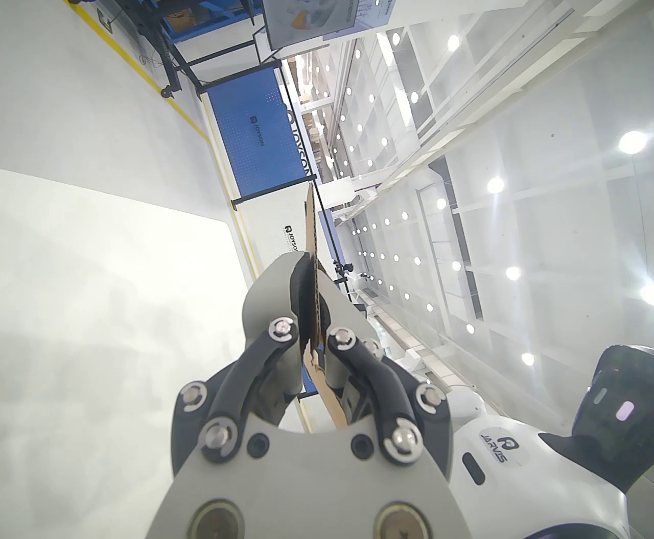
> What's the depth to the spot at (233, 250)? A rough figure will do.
0.8m
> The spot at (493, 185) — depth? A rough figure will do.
3.6m
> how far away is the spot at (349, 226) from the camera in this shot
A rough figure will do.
6.9m
